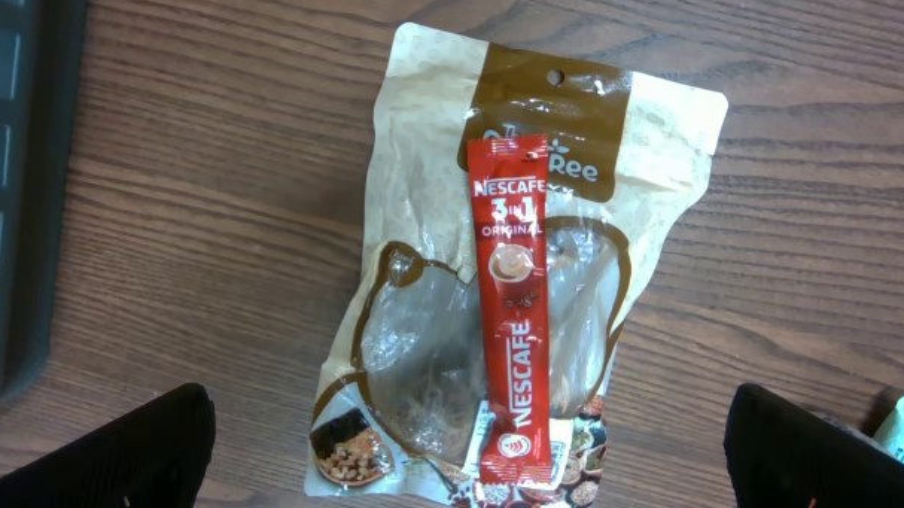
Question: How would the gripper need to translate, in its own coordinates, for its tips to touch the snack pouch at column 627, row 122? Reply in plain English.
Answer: The gripper-frame move from the fingertips to the snack pouch at column 627, row 122 is 2.9 inches to the right, 1.0 inches up and 5.8 inches forward.

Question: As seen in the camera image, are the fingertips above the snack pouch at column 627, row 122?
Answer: No.

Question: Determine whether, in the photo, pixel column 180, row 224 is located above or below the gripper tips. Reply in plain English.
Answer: In the photo, pixel column 180, row 224 is above the gripper tips.

